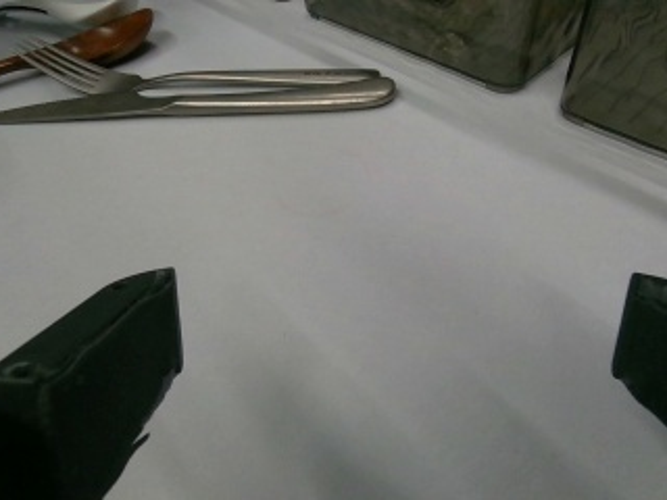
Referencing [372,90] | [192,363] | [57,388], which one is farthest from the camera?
[372,90]

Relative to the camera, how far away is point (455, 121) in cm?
19.4

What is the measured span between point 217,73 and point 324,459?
19.8 centimetres

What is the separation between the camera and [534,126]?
186 millimetres

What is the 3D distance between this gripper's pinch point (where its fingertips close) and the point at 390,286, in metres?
0.04

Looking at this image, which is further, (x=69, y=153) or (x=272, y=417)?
(x=69, y=153)

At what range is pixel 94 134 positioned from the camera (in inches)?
9.06

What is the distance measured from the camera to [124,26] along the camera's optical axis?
26.4cm

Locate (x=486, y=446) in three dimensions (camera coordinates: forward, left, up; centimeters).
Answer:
(11.5, -3.9, -5.1)

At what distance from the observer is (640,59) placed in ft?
0.50

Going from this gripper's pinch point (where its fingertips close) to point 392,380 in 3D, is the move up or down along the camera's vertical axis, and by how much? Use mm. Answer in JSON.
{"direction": "down", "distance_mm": 31}

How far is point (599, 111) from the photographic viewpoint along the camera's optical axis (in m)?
0.17

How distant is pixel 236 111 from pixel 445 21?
106 mm

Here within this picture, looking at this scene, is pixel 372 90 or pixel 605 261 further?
pixel 372 90

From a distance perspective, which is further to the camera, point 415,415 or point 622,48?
point 622,48

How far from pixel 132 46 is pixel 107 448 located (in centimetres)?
26.6

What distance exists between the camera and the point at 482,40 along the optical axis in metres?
0.20

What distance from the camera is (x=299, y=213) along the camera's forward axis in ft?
0.57

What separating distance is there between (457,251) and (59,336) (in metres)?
0.12

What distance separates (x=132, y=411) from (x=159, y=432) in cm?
7.2

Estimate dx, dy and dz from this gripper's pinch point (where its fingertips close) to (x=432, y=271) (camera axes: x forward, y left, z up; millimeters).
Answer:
(38, -20, -1)

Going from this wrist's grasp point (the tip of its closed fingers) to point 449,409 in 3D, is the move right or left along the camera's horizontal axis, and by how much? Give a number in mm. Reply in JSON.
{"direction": "right", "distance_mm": 19}

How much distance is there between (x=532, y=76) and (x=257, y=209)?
138 mm

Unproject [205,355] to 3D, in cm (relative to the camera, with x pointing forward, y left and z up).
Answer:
(14.4, 4.0, -3.3)

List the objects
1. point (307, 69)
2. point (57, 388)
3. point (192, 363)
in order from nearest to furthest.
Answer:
point (57, 388), point (192, 363), point (307, 69)

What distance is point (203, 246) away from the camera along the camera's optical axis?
0.565 feet

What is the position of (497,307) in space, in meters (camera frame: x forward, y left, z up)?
(0.138, -0.051, -0.018)
